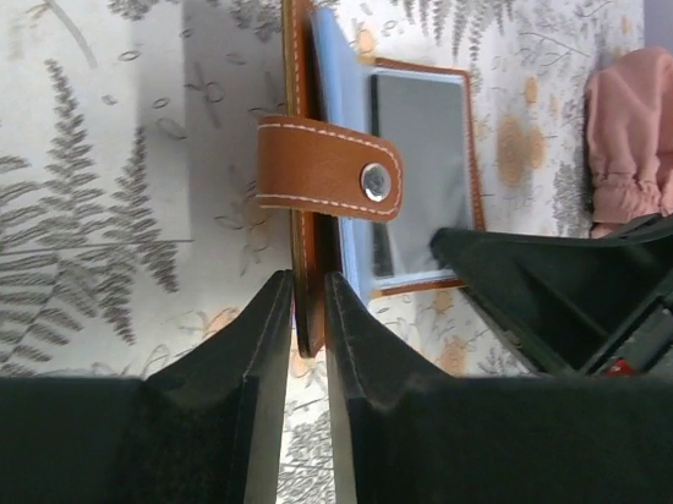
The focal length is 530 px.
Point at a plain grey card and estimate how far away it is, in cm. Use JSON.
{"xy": [416, 97], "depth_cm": 23.5}
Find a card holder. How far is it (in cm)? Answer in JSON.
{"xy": [330, 168], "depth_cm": 12.8}
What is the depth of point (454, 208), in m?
0.25
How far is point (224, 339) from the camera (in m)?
0.10
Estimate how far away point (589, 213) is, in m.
0.45
